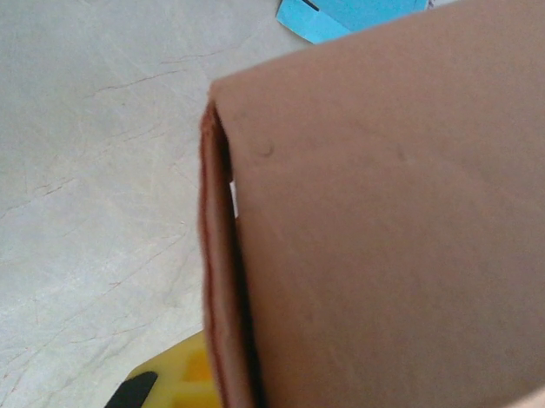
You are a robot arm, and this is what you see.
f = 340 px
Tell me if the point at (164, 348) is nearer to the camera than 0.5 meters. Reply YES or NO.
YES.
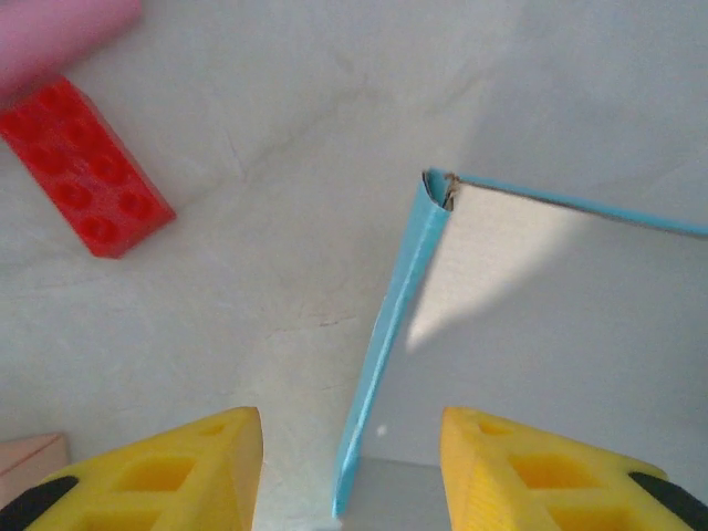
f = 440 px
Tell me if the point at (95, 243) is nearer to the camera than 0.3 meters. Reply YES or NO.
YES.
